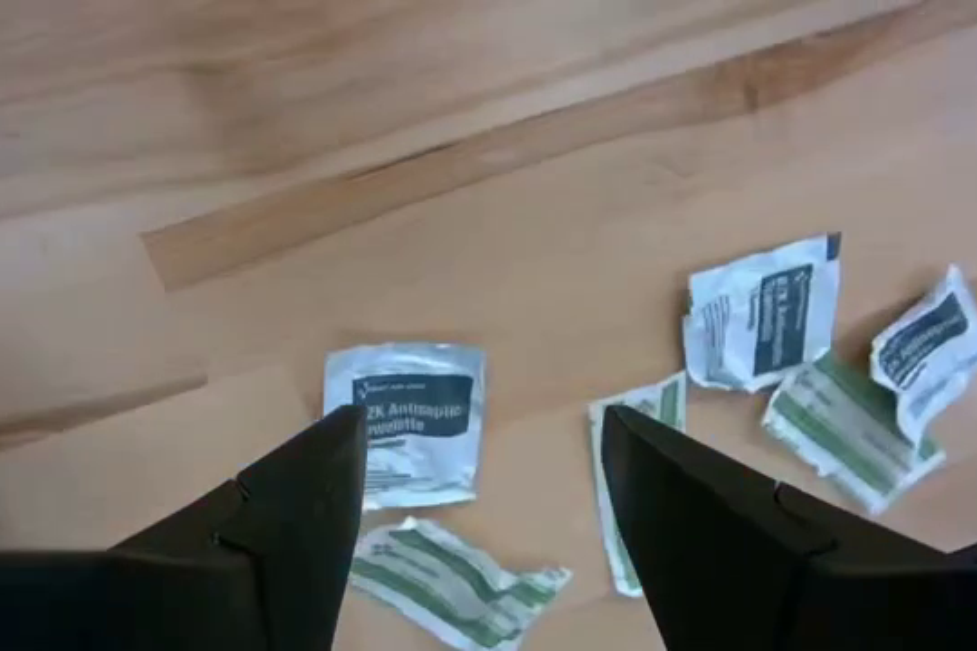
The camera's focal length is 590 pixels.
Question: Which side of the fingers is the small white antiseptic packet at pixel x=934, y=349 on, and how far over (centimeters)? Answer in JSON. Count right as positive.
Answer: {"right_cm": 16.7}

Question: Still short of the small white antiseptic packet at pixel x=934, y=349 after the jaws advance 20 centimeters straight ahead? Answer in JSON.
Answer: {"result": false}

